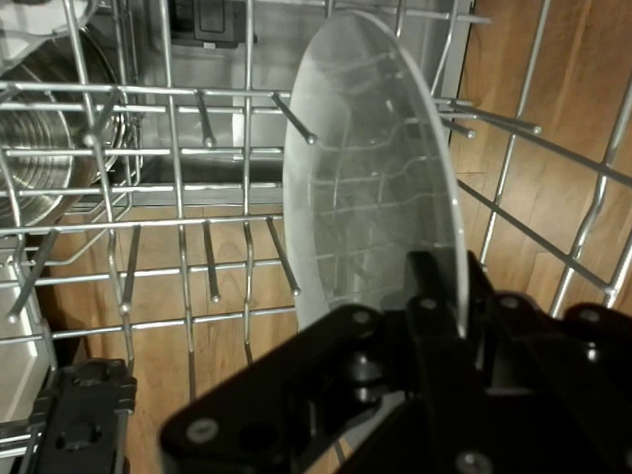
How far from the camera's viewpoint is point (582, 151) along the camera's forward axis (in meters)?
1.077

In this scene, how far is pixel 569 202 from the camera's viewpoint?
1.134 m

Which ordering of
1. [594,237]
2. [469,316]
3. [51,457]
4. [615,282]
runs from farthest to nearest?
[594,237] > [51,457] > [615,282] > [469,316]

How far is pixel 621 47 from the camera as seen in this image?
0.982 m

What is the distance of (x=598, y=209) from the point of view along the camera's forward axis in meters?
0.238

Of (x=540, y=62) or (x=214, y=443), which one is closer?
(x=214, y=443)

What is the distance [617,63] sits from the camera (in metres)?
0.997

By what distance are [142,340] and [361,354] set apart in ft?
3.520

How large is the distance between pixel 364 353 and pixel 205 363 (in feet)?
3.657

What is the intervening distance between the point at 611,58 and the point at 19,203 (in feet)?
3.687

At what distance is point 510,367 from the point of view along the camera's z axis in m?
0.109

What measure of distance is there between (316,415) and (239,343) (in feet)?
3.566

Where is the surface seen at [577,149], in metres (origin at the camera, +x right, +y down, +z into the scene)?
(0.604, -0.202, 1.072)

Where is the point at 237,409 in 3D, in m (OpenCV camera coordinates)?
(-0.014, 0.032, 0.090)

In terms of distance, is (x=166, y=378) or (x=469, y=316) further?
(x=166, y=378)

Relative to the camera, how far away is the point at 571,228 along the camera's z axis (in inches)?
46.10

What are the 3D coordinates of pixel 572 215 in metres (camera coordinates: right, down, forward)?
(0.638, -0.053, 1.153)

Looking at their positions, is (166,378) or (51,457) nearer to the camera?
(51,457)

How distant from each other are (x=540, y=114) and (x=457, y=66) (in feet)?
1.337

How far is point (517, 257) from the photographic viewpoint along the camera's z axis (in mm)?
1175

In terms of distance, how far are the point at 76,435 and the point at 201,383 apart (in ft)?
3.049

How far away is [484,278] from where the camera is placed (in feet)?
0.468

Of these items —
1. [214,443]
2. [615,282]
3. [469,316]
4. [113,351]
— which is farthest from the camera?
[113,351]
